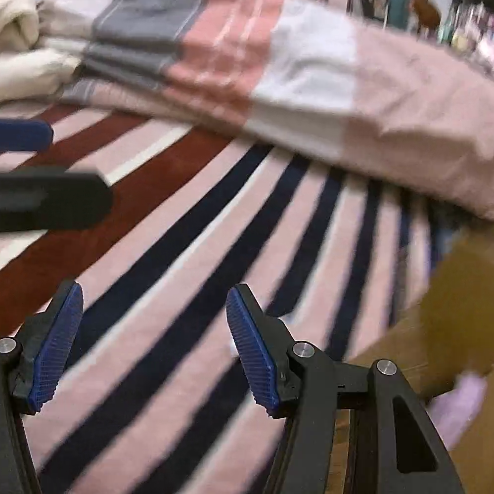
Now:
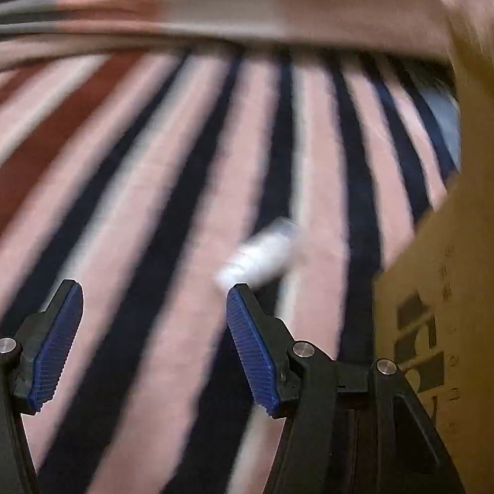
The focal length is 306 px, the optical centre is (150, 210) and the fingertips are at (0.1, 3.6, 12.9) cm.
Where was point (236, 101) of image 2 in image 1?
[286, 209]
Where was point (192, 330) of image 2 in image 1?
[204, 368]
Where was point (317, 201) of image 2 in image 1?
[316, 304]
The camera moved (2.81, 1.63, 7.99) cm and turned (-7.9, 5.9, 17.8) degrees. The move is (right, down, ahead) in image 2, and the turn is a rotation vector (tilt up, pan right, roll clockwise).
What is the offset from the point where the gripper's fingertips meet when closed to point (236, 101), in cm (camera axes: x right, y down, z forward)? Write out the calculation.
In image 1: (286, 209)
Lens distortion: too large to triangulate
Depth by eye ≈ 29.3 cm
Right of the camera ≈ 8.9 cm
Down from the camera ≈ -11.3 cm
Offset = (right, down, depth) − fingertips = (8.9, -11.3, 29.3) − (0.1, 3.6, 12.9) = (8.8, -14.9, 16.4) cm
Would closing now pinch that exact spot? no
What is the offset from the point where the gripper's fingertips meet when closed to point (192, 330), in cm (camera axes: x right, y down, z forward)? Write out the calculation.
In image 1: (204, 368)
Lens distortion: too large to triangulate
Depth by eye ≈ 16.4 cm
Right of the camera ≈ 2.4 cm
Down from the camera ≈ 6.8 cm
Offset = (right, down, depth) − fingertips = (2.4, 6.8, 16.4) − (0.1, 3.6, 12.9) = (2.3, 3.2, 3.5) cm
Would closing now pinch that exact spot? no
